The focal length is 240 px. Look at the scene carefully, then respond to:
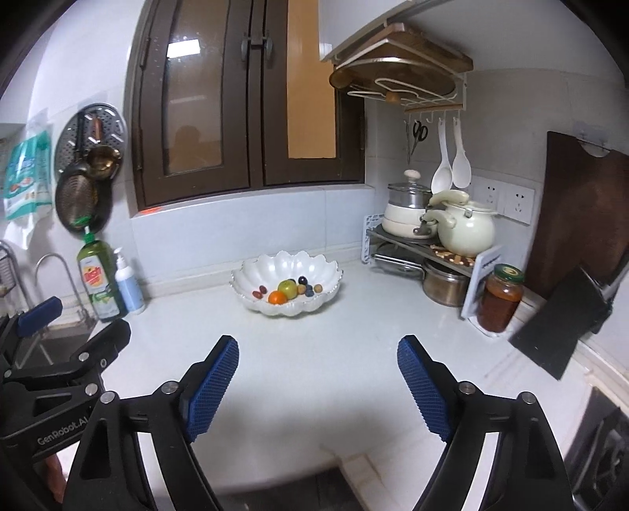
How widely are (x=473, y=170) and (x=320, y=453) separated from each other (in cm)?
75.2

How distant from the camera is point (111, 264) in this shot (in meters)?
0.478

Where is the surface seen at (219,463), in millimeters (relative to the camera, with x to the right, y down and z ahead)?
(-134, 264, 231)

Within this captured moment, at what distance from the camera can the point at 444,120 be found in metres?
0.494

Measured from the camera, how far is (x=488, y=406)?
2.37 inches

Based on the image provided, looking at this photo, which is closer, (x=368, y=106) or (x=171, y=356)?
(x=171, y=356)

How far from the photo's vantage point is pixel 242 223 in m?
0.665

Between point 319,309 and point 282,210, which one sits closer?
point 319,309

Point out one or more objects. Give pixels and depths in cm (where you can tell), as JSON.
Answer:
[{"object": "jar", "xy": [501, 301], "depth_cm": 41.7}, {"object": "green apple", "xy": [288, 289], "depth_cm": 58.3}, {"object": "kettle", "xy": [464, 228], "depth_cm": 48.9}, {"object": "dark cutting board", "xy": [578, 220]}]

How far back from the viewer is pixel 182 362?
0.403 meters

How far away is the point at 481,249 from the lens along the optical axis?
489mm

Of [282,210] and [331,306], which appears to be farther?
[282,210]

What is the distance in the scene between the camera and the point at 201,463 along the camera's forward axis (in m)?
0.225

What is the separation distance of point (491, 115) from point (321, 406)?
0.790m

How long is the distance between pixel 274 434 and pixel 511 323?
0.602m

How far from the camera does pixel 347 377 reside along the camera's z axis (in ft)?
1.275

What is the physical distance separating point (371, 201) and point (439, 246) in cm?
30.6

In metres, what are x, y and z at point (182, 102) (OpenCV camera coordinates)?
(-0.404, -0.499, 0.511)
